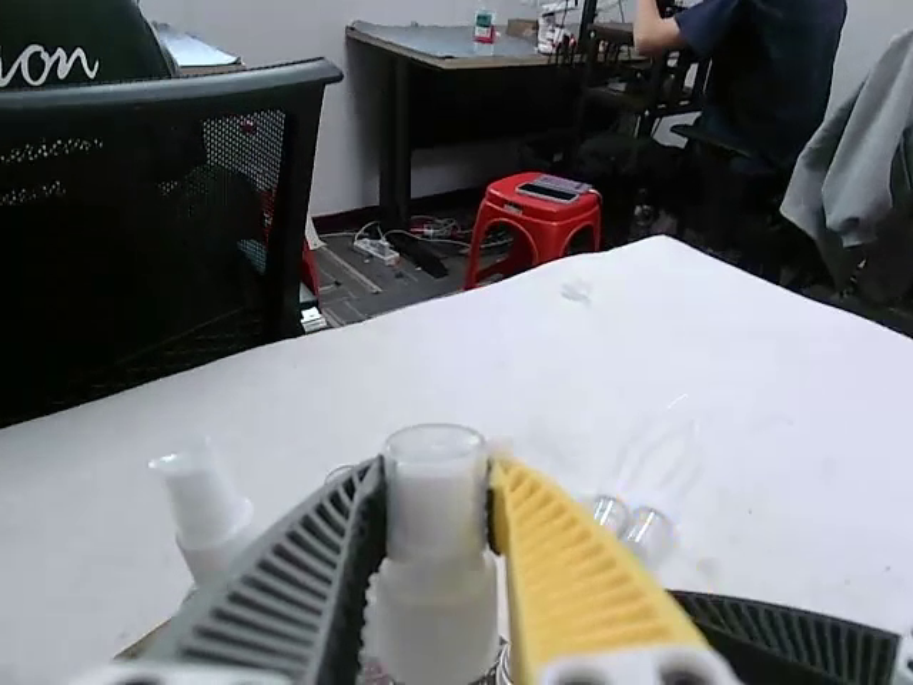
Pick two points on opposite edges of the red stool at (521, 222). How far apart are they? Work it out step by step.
True size ≈ 37.7 cm
Opposite edges: (472, 238), (599, 199)
Size in pixels = √((599 − 472)² + (238 − 199)²) = 133 px
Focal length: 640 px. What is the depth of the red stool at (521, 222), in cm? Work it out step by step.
Depth = focal length × true size ÷ size in pixels = 640 × 37.7 ÷ 133 = 181.4 cm
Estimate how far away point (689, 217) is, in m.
1.788
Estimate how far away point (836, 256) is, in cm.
141.6
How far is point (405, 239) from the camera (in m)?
2.464
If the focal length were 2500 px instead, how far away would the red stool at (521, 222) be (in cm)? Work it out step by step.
Depth = focal length × true size ÷ size in pixels = 2500 × 37.7 ÷ 133 = 708.6 cm
